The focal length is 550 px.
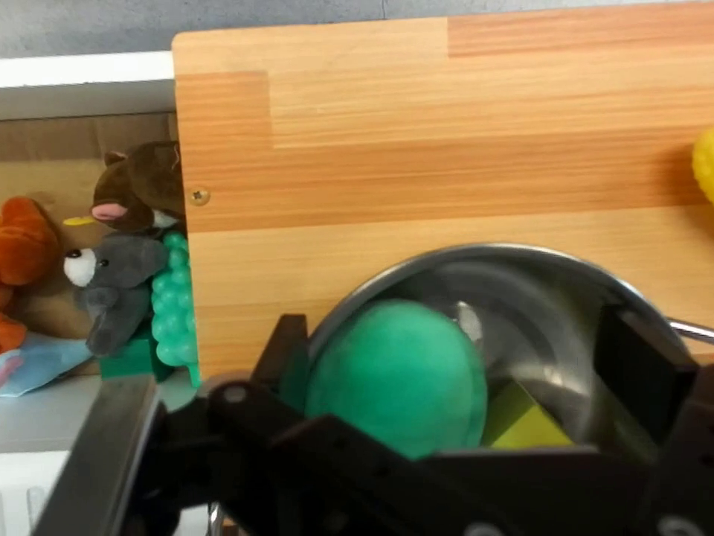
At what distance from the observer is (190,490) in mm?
113

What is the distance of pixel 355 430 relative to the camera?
0.303ft

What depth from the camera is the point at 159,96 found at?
262mm

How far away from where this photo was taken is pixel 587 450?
0.316ft

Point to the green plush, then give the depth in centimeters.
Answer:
(398, 372), 18.1 centimeters

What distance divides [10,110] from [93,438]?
246mm

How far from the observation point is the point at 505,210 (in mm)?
218

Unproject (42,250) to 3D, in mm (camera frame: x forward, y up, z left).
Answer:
(297, 9, 167)

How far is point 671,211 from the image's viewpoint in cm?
21.5

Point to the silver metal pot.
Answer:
(494, 250)

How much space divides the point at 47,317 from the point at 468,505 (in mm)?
328

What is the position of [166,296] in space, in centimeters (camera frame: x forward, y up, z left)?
(29.9, -1.5, 10.3)

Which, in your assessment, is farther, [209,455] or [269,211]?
[269,211]

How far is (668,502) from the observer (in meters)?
0.072

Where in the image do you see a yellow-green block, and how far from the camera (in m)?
(532, 427), 0.199 m

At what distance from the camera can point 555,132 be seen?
21.4cm

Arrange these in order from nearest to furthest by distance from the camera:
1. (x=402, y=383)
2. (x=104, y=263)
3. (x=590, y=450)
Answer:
(x=590, y=450) → (x=402, y=383) → (x=104, y=263)

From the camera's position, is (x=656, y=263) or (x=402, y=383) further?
(x=656, y=263)

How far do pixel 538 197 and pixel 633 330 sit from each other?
0.289 ft

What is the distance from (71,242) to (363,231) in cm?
19.4
